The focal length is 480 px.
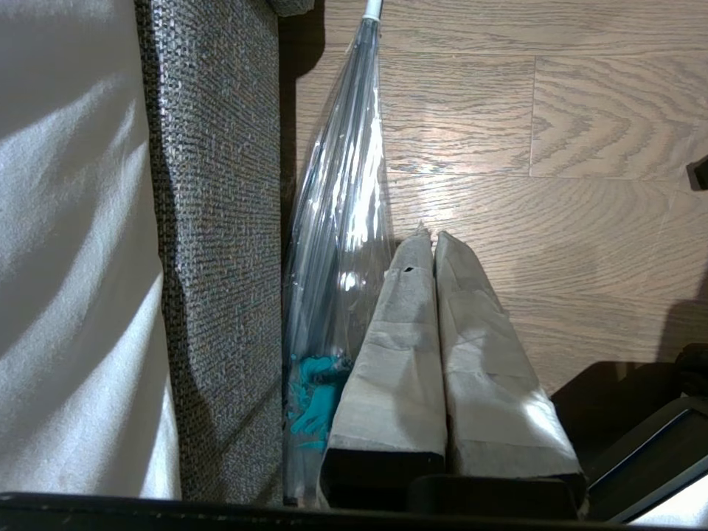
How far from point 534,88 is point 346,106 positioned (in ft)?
0.69

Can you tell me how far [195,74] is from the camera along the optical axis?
25.9 cm

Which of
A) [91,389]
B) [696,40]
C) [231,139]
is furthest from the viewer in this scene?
[696,40]

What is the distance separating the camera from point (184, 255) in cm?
25.8

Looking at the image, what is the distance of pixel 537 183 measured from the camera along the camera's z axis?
52.9 cm

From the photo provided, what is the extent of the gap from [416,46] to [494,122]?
12.0 cm

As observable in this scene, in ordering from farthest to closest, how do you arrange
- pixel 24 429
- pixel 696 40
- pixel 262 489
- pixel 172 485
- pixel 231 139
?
1. pixel 696 40
2. pixel 262 489
3. pixel 231 139
4. pixel 172 485
5. pixel 24 429

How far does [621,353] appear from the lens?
538mm

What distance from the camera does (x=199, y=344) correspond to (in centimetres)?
27.3

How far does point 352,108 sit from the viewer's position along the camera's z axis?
0.52m

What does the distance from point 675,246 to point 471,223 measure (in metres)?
0.23

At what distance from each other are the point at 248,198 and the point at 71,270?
0.19 metres

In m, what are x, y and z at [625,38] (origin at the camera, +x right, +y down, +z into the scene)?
(0.296, -0.248, 0.504)

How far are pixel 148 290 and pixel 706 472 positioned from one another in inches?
13.92

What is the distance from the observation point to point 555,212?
530 mm

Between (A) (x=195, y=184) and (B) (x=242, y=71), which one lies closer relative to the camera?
(A) (x=195, y=184)

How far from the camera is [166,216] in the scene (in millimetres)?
249

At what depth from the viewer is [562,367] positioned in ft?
1.79

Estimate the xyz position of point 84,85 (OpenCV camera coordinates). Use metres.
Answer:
(-0.099, -0.066, 0.182)

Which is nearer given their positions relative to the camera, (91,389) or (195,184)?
(91,389)

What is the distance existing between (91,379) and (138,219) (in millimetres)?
71

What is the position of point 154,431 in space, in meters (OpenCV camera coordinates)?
(-0.092, 0.077, 0.224)

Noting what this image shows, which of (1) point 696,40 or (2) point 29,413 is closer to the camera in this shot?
(2) point 29,413
